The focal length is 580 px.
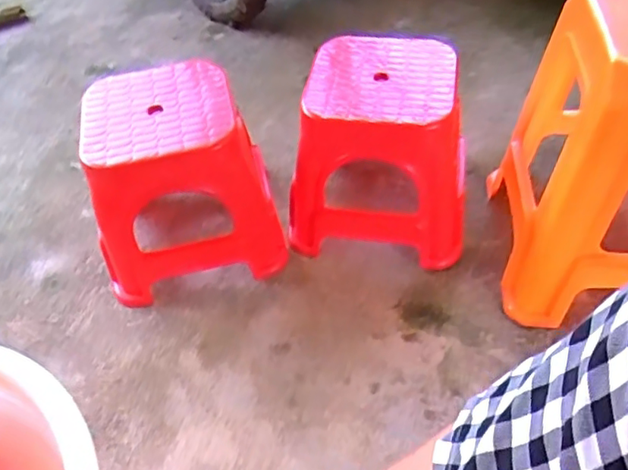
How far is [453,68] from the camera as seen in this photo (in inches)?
40.80

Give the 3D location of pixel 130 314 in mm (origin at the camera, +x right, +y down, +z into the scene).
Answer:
(-341, 148, 1081)

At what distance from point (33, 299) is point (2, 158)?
0.442 metres

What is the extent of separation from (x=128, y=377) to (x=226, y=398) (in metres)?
0.189

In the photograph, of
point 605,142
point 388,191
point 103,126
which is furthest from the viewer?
point 388,191

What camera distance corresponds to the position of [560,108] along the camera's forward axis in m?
1.185

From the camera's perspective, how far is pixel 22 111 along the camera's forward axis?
1.485m

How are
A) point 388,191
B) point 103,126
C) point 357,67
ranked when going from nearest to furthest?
point 103,126
point 357,67
point 388,191

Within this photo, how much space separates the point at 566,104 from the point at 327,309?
2.109 ft

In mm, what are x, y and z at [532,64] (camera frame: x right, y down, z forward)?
(619, -485, 1648)

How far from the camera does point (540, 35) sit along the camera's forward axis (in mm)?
1749

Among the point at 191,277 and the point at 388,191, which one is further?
the point at 388,191

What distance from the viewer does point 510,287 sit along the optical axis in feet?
3.403

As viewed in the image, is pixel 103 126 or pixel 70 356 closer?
pixel 103 126

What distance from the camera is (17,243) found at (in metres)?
1.237

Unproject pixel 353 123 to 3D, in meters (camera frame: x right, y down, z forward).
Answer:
(0.066, -0.184, 0.962)

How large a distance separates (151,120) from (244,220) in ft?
0.760

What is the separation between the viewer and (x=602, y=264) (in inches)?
36.11

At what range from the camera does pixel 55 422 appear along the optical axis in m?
0.518

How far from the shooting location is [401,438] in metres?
0.922

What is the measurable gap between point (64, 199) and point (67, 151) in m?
0.106

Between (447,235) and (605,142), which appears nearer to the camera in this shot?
(605,142)

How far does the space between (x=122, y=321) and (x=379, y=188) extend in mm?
599
